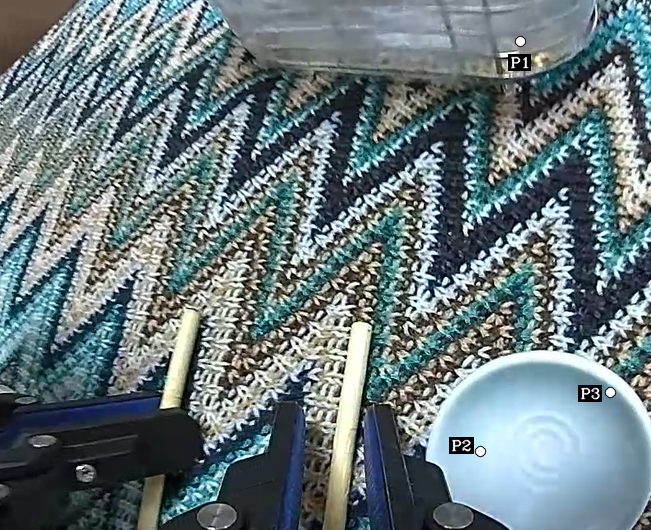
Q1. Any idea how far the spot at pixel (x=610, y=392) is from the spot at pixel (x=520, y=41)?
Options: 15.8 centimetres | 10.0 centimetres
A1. 10.0 centimetres

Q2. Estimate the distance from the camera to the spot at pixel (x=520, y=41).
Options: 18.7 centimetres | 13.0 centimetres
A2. 13.0 centimetres

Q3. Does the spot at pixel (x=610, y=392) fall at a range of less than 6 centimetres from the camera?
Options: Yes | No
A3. No

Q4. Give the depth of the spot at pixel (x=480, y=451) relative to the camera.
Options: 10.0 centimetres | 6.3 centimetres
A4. 10.0 centimetres

